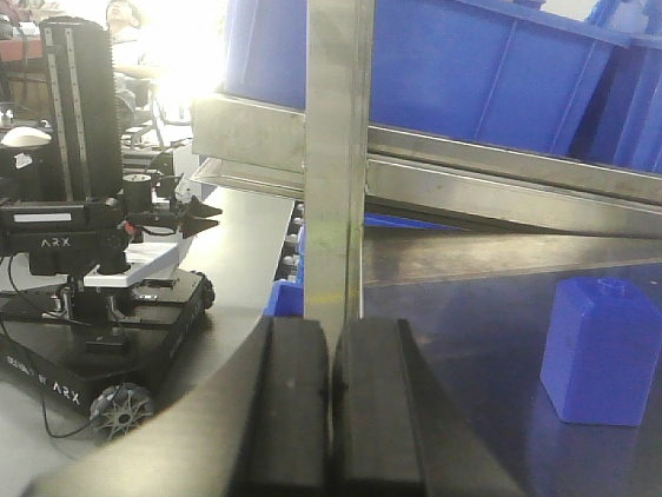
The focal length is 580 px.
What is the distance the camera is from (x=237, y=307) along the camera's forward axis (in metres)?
1.949

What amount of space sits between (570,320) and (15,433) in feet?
4.534

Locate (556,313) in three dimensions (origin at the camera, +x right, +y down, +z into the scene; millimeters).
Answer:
(126, 36, 333)

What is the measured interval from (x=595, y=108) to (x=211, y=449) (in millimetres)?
763

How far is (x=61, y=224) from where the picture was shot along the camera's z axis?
1212 mm

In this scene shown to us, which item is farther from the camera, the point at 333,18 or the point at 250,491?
the point at 333,18

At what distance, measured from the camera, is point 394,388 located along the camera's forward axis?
8.8cm

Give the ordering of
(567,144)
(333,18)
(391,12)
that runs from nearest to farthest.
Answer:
(333,18)
(391,12)
(567,144)

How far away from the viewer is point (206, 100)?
0.618m

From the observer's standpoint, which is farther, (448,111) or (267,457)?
(448,111)

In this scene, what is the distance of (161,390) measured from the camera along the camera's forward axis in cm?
152.2

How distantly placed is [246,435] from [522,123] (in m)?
0.701

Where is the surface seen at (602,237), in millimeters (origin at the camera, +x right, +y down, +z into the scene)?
(290, -13, 634)

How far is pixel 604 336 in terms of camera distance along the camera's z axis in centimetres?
29.7

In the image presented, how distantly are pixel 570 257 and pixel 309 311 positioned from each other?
0.865ft

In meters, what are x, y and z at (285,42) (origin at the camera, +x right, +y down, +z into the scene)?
(-0.050, -0.228, 0.636)

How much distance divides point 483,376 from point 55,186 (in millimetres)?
1148

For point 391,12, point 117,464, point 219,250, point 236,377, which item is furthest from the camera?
point 219,250

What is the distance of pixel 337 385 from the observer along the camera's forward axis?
92 millimetres

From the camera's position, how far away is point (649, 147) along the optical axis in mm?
667

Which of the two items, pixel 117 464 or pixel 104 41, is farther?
pixel 104 41

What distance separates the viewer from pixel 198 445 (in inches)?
2.79

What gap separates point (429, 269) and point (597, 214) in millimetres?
229
